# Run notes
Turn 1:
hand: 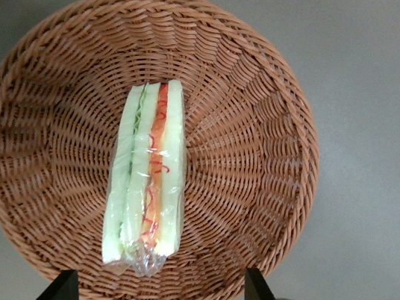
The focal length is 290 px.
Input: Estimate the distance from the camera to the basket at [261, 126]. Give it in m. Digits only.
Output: 0.284
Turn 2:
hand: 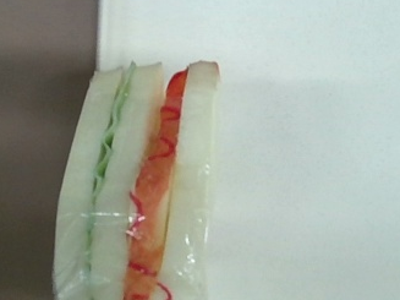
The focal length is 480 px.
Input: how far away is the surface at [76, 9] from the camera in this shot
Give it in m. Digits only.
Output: 0.259
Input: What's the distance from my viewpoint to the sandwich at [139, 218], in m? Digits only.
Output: 0.145
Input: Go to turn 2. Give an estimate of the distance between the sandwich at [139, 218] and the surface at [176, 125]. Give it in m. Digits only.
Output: 0.039
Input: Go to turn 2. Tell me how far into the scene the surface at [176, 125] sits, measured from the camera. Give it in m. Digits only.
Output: 0.168
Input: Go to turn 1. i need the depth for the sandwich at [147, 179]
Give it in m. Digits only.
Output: 0.205
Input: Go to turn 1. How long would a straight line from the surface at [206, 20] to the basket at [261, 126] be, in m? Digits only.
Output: 0.112
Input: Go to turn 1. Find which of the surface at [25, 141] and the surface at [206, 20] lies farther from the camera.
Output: surface at [25, 141]
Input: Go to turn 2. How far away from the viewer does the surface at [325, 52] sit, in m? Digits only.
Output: 0.267
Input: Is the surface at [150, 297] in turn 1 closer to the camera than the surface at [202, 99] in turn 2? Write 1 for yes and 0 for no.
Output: 0
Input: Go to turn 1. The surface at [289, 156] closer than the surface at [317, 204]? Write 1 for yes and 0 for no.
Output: 1
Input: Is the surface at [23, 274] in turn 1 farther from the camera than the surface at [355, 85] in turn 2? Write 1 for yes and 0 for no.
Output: 1
